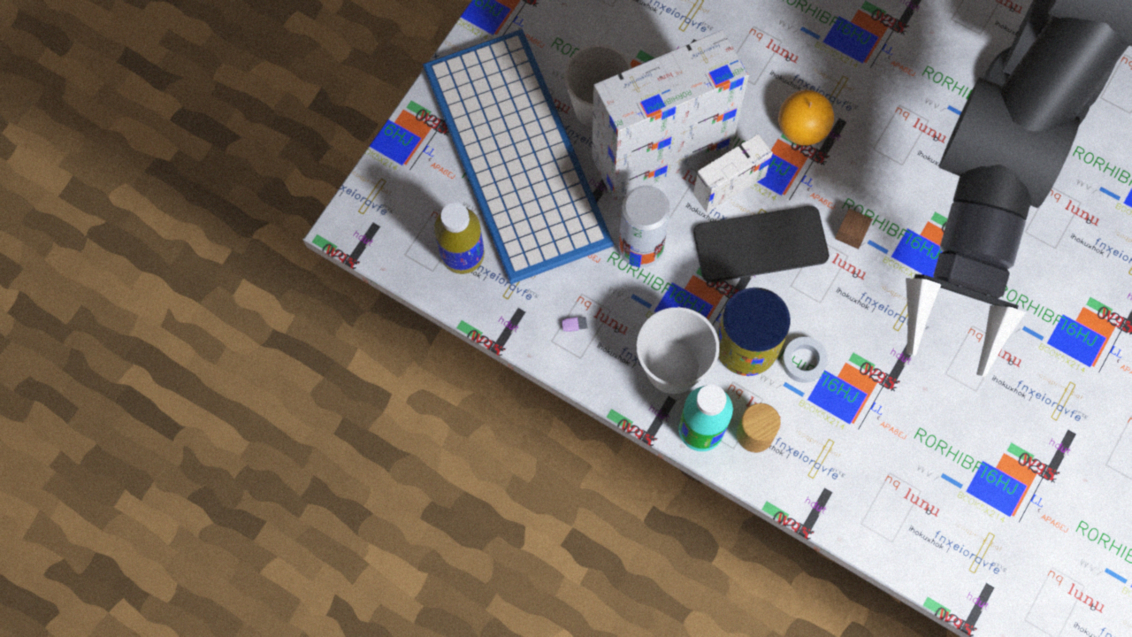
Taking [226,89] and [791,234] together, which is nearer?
[791,234]

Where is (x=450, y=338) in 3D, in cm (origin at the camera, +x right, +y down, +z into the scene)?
(-20.1, 3.5, 274.3)

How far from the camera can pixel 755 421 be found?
5.663 ft

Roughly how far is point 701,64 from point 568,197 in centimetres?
24.9

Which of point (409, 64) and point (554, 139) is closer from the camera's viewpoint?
point (554, 139)

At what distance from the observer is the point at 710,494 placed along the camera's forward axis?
8.724 feet

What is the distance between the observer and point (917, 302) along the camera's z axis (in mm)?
1544

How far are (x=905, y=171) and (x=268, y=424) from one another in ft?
4.20

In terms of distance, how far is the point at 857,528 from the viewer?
1.75 m

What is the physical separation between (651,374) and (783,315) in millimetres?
157

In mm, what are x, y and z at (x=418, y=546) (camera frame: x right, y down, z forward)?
(-247, 382, 2636)

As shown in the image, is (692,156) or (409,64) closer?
(692,156)

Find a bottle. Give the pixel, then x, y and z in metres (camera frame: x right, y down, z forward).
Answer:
(459, 239), at (-0.119, -0.088, 1.754)

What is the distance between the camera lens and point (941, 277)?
1558 millimetres

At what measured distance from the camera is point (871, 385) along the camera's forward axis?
1.80m

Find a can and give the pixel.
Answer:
[644, 226]

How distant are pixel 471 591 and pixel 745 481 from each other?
953 millimetres

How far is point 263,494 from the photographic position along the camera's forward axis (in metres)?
2.66

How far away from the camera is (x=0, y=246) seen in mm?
2798
